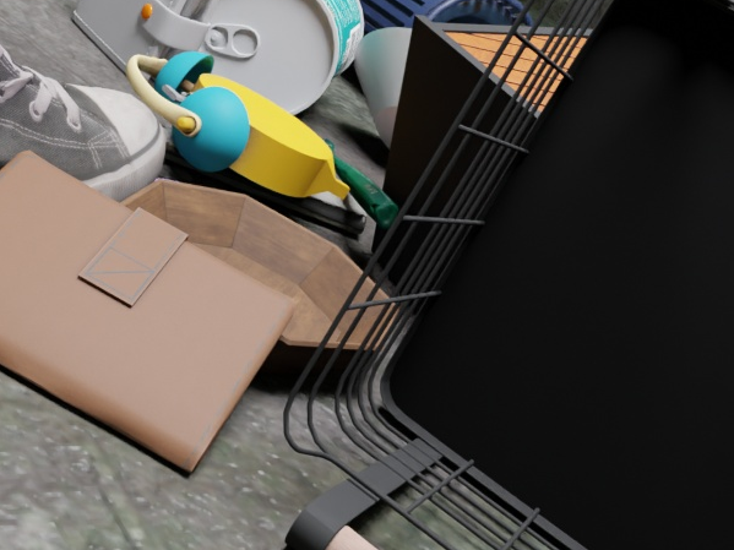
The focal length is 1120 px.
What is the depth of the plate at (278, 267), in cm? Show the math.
Endpoints: (158, 179), (310, 358)
Real size ≈ 10.1 cm
Size in pixels = √((310 − 158)² + (358 − 179)²) = 235 px
Distance from the camera = focal length × real size / size in pixels = 1120 × 10.1 / 235 = 48.1 cm
